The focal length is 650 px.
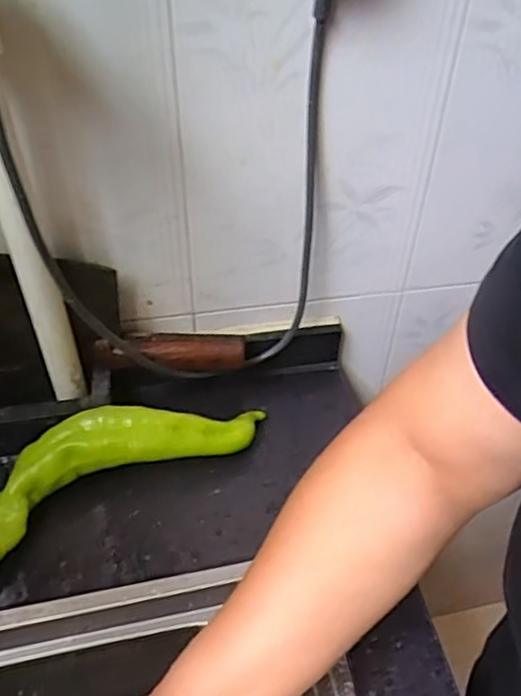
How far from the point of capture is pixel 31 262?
46.0 centimetres

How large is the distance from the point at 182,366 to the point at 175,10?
271 millimetres

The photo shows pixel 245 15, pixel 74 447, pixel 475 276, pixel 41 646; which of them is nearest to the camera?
pixel 245 15

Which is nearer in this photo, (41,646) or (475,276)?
(41,646)

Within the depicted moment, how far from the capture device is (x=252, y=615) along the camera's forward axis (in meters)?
0.356

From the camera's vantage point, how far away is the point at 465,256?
0.590 m

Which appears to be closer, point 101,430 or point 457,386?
point 457,386

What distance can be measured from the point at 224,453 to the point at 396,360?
23.1cm

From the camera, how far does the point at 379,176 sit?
514mm

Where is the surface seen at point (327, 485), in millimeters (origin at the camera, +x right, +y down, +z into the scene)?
(39, 80, 371)

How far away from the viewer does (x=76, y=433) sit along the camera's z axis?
51.1cm

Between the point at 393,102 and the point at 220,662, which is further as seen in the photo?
the point at 393,102

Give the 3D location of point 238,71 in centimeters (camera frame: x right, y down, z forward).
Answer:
(-1.4, -18.2, 43.4)

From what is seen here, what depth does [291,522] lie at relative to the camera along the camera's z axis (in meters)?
0.373

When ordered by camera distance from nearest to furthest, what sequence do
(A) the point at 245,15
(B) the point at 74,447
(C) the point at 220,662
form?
1. (C) the point at 220,662
2. (A) the point at 245,15
3. (B) the point at 74,447

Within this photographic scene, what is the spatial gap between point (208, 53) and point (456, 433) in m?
0.287

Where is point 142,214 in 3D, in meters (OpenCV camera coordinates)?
(-0.089, -0.101, 0.504)

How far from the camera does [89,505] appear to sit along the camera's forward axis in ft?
1.700

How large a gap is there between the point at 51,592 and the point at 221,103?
14.22 inches

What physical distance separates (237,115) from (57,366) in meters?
0.242

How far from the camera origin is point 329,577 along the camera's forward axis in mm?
354

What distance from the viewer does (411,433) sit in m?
0.354

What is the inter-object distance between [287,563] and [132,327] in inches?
11.46
